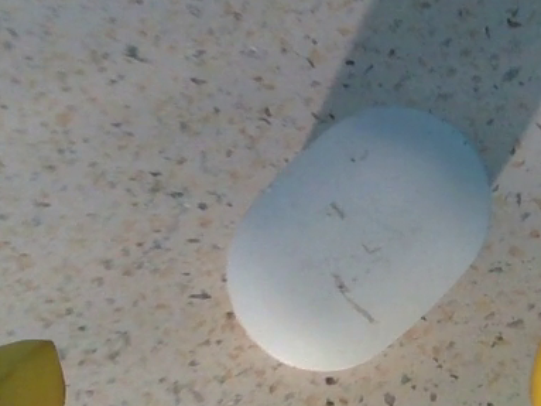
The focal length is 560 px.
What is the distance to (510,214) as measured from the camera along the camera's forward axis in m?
0.13

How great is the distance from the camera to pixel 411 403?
0.13 meters

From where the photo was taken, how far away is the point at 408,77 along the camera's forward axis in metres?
0.13

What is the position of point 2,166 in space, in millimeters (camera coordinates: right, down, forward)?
(-76, -11, 158)

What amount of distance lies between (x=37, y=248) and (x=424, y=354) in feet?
0.34

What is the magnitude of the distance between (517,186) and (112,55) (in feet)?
0.36

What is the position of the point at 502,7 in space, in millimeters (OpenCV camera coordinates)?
(57, -47, 130)

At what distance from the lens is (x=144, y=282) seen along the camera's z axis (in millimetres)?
147

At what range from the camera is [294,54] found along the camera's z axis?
14.1 cm

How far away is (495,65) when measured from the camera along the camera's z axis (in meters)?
0.13

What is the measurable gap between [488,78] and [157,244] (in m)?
0.09

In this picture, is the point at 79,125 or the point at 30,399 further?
the point at 79,125

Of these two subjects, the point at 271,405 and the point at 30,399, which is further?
the point at 271,405

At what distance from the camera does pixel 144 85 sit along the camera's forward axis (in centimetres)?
15.0

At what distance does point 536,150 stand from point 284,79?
6.3 centimetres

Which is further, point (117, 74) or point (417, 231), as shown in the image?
point (117, 74)

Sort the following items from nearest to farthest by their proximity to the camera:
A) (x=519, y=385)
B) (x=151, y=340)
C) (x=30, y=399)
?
(x=30, y=399), (x=519, y=385), (x=151, y=340)

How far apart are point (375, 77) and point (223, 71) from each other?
0.04 metres

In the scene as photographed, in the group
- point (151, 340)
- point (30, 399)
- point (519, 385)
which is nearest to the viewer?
point (30, 399)

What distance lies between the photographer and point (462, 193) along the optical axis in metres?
0.11

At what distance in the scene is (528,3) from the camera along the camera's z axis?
5.05 inches

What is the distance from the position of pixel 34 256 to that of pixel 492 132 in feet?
0.41

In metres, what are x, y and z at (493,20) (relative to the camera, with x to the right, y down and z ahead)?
(0.054, -0.044, 0.130)
